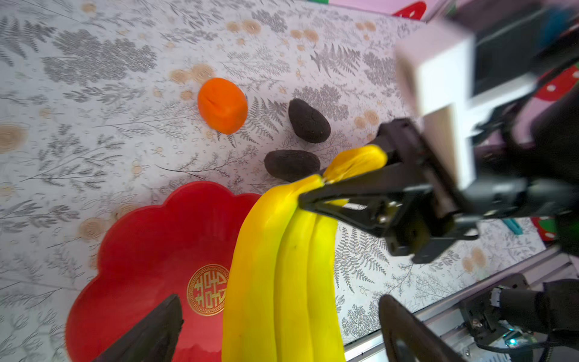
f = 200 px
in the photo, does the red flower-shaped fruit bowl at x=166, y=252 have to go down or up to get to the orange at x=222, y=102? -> up
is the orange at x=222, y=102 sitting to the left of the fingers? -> yes
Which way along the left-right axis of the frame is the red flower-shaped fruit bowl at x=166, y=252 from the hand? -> left
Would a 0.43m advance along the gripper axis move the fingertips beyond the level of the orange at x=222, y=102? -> yes
